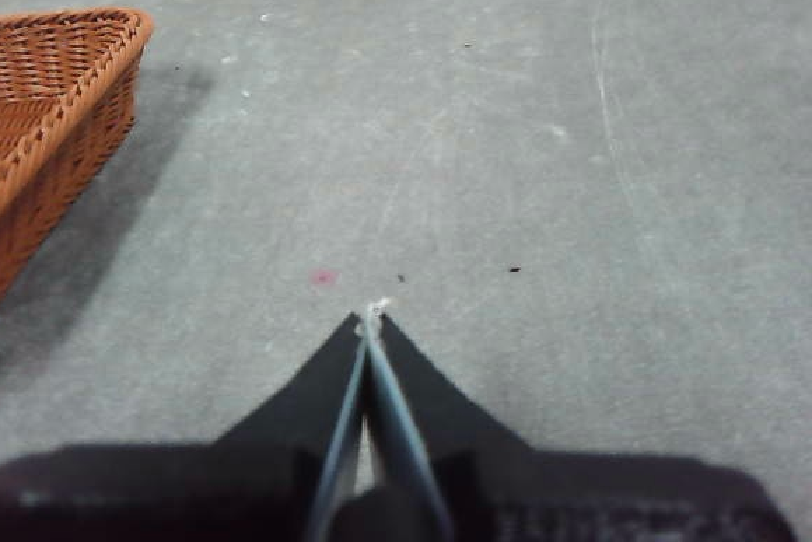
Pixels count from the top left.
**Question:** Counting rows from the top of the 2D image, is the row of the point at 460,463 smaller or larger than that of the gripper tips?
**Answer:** larger

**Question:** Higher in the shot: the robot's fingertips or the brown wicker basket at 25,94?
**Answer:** the brown wicker basket at 25,94

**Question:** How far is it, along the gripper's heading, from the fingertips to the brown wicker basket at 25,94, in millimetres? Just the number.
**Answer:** 317

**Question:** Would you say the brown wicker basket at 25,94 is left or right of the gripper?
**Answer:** left

